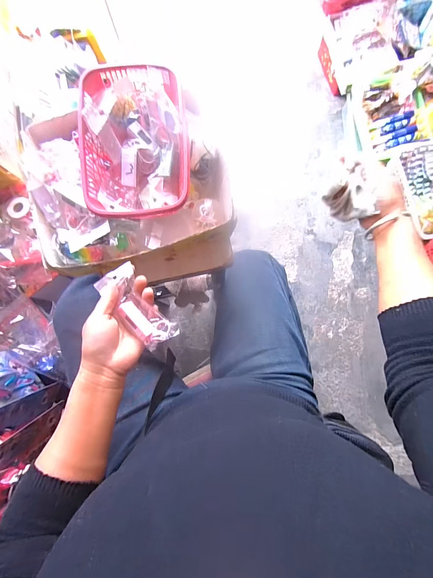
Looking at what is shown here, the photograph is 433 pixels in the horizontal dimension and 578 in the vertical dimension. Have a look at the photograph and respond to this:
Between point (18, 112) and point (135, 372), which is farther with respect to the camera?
point (18, 112)

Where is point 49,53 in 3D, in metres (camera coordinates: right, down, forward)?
(-0.424, -0.599, 0.688)

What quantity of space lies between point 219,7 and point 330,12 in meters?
0.37

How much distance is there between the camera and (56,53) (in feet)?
2.27

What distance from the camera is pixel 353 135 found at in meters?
0.88

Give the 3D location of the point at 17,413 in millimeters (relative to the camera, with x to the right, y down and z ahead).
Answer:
(-398, 247, 540)

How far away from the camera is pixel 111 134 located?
398mm

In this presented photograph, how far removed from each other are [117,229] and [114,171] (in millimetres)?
89

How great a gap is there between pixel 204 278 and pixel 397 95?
32.02 inches

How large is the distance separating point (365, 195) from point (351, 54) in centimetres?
79.5

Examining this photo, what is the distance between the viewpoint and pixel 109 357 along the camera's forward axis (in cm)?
32.7

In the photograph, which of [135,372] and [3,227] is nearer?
[135,372]

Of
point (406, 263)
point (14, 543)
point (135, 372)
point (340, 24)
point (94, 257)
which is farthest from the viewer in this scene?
point (340, 24)

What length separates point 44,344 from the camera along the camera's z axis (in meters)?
0.62

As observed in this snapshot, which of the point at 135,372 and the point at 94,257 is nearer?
the point at 94,257

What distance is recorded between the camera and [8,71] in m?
0.64

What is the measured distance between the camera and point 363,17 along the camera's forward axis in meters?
0.83

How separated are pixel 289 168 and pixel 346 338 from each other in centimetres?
60.1

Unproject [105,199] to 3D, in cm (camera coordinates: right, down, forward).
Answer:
(-16.4, -13.2, 39.9)

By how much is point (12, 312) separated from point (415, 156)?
3.703 ft

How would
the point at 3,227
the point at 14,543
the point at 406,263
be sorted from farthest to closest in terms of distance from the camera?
the point at 3,227
the point at 406,263
the point at 14,543

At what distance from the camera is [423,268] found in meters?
0.34

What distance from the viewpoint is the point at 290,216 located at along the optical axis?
0.91 meters
